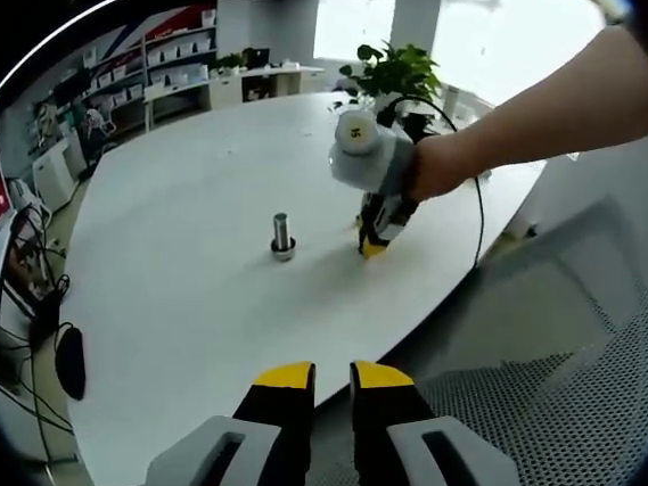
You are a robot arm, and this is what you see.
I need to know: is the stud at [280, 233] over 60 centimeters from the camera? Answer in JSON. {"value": false}
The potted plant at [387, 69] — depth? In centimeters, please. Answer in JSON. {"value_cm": 74.5}
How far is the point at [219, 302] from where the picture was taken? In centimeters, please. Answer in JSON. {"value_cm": 28.4}
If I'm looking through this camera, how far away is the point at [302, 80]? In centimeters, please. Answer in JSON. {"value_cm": 277.9}
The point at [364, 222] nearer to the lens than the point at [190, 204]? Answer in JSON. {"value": true}
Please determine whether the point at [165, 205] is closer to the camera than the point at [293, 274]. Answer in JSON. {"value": false}
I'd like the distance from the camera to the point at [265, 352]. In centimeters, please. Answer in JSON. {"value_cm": 24.5}
